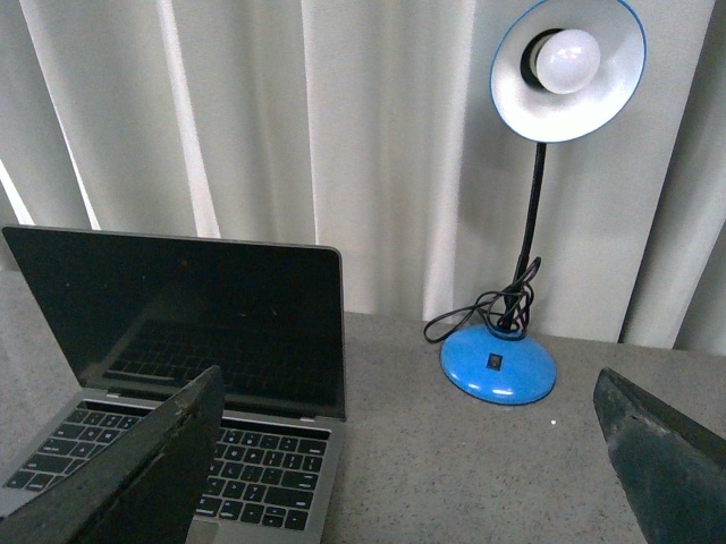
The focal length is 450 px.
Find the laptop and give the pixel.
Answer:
[194,341]

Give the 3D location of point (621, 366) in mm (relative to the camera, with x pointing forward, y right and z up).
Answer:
(574, 330, -114)

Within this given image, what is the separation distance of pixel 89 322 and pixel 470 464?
0.40 metres

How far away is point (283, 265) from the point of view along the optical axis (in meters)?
0.37

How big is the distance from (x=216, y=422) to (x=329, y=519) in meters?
0.34

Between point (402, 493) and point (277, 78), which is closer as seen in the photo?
point (402, 493)

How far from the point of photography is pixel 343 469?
0.43 metres

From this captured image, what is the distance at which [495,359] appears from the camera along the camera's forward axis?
535mm

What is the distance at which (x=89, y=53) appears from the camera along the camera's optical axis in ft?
1.81

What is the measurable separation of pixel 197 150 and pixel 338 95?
0.643 feet

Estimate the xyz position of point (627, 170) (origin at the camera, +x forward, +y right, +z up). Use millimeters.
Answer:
(502, 296, 120)

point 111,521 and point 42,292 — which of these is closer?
point 111,521

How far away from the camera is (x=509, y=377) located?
0.52 metres

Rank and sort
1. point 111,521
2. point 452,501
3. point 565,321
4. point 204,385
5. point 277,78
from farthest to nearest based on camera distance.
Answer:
point 565,321, point 277,78, point 452,501, point 204,385, point 111,521

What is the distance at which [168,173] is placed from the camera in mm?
637

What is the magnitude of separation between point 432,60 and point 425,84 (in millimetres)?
27

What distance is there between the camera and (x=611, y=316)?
599 millimetres

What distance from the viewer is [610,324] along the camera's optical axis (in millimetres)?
606

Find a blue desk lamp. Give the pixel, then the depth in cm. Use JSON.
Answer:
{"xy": [533, 204], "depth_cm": 50.2}
